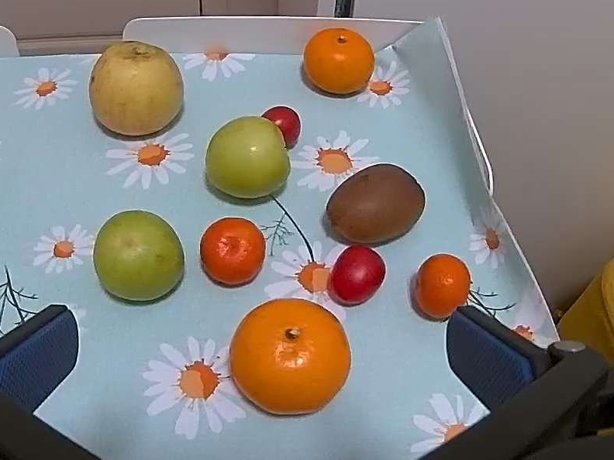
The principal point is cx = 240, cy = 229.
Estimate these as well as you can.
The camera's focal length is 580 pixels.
Q1. Taking the camera as the origin, where is the kiwi? Express it as x, y, z in cm along x right, y up, z backward.
A1. (7.8, -1.9, -35.5)

